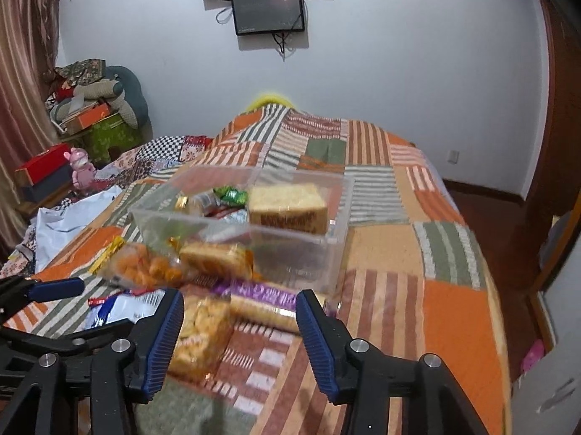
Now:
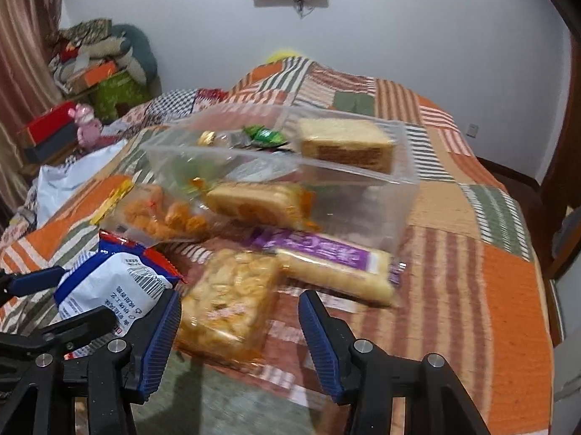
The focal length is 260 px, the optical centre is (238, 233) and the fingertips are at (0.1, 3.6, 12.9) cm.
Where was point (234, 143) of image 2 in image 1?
[206, 204]
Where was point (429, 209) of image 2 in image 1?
[375, 252]
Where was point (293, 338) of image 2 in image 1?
[239, 362]
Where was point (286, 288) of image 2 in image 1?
[239, 325]
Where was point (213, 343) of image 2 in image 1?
[177, 363]
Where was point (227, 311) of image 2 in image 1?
[188, 341]
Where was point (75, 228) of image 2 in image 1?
[75, 273]
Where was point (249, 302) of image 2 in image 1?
[204, 336]
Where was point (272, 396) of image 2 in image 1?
[222, 403]
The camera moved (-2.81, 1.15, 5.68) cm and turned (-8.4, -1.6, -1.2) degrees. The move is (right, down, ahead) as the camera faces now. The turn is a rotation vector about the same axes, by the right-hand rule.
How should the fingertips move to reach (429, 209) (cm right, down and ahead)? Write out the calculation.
In image 1: (375, 252)
Lens distortion: too large to triangulate
Depth by eye ≈ 21.1 cm
Right of the camera ≈ 19.5 cm
Down from the camera ≈ -2.4 cm
Offset = (right, down, depth) − fingertips = (19.5, -2.4, 21.1) − (0.1, 3.6, 12.9) = (19.4, -6.0, 8.2) cm
Is that point where the fingertips would close? no
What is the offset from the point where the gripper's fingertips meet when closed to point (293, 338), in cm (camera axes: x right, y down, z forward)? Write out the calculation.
In image 1: (239, 362)
Lens distortion: too large to triangulate
Depth by eye ≈ 14.6 cm
Right of the camera ≈ 3.3 cm
Down from the camera ≈ 6.4 cm
Offset = (right, down, depth) − fingertips = (3.3, 6.4, 14.6) − (0.1, 3.6, 12.9) = (3.2, 2.8, 1.7) cm
Is that point where the fingertips would close? no
